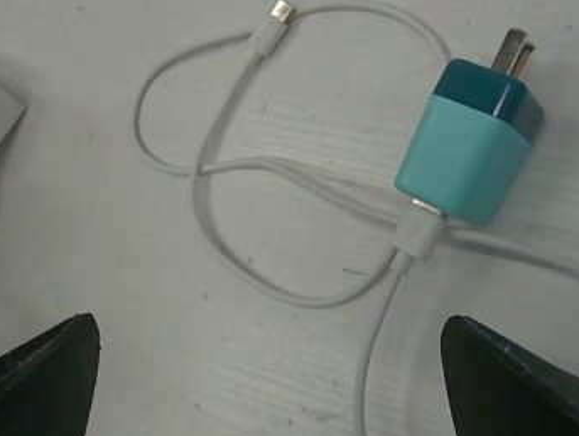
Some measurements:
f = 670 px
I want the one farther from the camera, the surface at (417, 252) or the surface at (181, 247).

the surface at (181, 247)

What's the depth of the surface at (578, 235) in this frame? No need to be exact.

9 inches

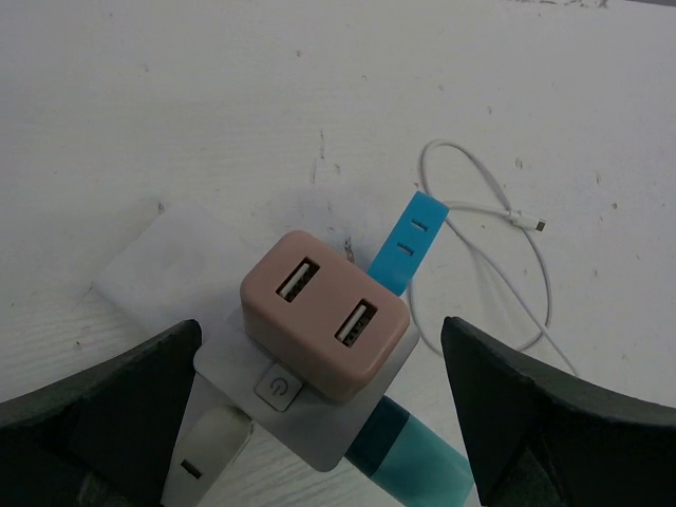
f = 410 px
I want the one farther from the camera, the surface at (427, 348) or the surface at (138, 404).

the surface at (427, 348)

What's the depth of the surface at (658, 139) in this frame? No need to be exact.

15 inches

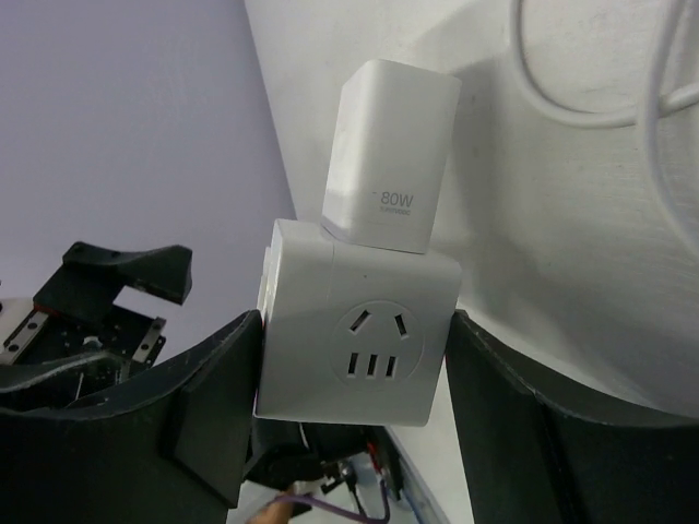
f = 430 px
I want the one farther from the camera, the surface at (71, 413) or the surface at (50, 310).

the surface at (50, 310)

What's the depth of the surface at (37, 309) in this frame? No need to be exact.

13 inches

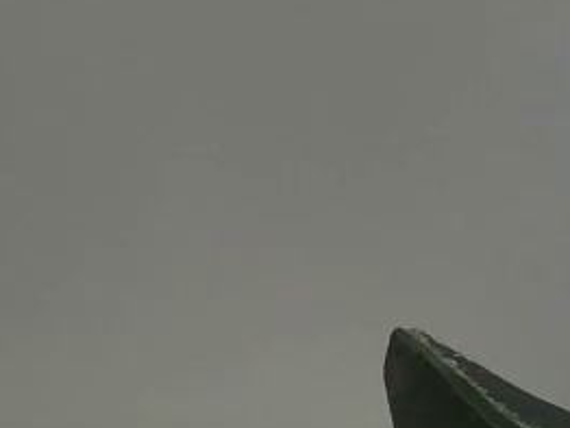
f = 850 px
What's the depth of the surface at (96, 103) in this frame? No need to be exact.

31 inches

